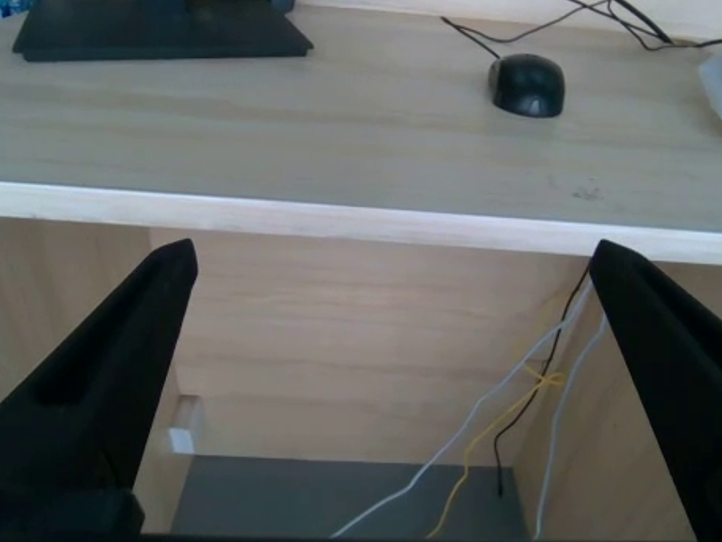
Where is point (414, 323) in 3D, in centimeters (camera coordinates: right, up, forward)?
(9.1, -9.3, 90.3)

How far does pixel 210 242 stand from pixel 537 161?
59.1 cm

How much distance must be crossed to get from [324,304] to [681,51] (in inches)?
23.74

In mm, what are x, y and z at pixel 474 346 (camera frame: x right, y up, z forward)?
(204, -140, 936)

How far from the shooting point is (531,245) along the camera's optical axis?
245mm

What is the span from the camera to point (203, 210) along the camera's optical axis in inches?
9.29

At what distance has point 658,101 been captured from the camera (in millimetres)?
419

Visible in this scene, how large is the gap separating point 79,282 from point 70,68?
0.905 feet

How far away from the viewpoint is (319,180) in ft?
0.838

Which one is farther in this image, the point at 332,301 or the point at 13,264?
the point at 332,301

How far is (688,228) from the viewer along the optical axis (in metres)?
0.246

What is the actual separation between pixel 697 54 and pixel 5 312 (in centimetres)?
76.0

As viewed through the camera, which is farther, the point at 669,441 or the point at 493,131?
the point at 493,131

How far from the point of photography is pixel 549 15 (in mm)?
608

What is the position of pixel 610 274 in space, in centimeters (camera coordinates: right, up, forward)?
(6.0, -0.1, 12.4)

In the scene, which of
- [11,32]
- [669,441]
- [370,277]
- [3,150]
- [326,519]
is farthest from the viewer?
[326,519]

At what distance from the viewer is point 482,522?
1.060 m

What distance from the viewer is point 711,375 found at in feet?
0.282

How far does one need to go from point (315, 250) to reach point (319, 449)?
0.546 m

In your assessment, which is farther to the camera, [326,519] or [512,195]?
[326,519]

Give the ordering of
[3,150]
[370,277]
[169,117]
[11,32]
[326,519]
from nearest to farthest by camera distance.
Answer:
1. [3,150]
2. [169,117]
3. [11,32]
4. [370,277]
5. [326,519]

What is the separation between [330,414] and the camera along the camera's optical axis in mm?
1059

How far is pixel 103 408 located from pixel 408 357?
2.940 ft
